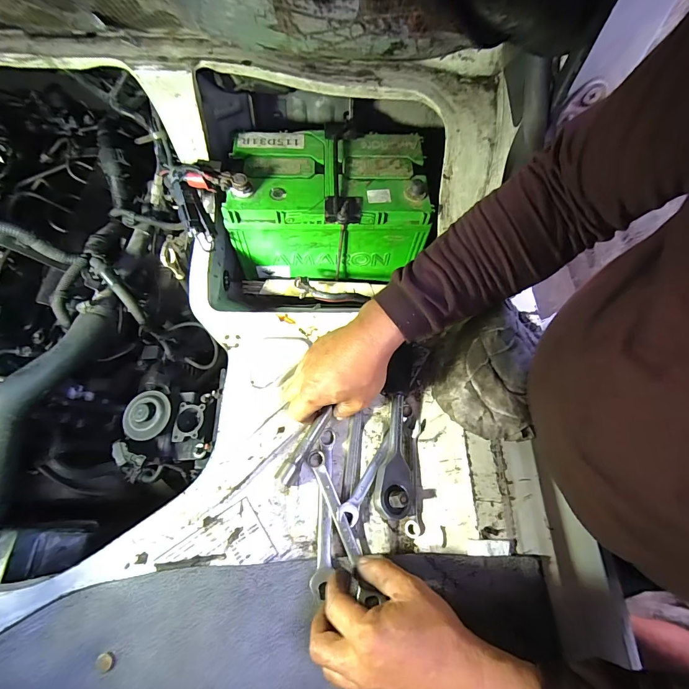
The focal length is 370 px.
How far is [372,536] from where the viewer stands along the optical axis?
1.307ft

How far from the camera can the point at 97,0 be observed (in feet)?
0.65

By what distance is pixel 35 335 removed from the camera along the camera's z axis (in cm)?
50.5

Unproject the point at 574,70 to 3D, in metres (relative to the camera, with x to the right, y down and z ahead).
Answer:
(0.197, -0.235, 0.314)

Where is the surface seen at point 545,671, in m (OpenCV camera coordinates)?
(0.149, 0.242, 0.271)

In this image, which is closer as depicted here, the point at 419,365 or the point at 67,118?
the point at 419,365

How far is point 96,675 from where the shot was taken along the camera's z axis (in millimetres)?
332

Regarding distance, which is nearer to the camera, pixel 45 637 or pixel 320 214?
pixel 45 637

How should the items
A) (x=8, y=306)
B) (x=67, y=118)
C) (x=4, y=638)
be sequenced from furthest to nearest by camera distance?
(x=67, y=118) → (x=8, y=306) → (x=4, y=638)

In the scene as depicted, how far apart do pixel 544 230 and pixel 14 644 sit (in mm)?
598

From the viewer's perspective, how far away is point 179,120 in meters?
0.48

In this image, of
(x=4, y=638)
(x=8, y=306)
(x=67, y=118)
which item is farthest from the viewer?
(x=67, y=118)

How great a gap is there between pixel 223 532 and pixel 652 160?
1.601 feet

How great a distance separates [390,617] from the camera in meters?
0.29

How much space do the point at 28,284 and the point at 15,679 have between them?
46.9 centimetres

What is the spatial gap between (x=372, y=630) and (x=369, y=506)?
0.429 ft

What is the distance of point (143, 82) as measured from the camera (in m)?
0.45

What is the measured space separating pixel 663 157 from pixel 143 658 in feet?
1.92

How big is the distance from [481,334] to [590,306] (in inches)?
5.51

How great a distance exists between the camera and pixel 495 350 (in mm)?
443

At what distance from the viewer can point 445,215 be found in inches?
20.42

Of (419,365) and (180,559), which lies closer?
(180,559)

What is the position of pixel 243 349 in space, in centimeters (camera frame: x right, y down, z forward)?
(-13.5, 0.7, 48.9)
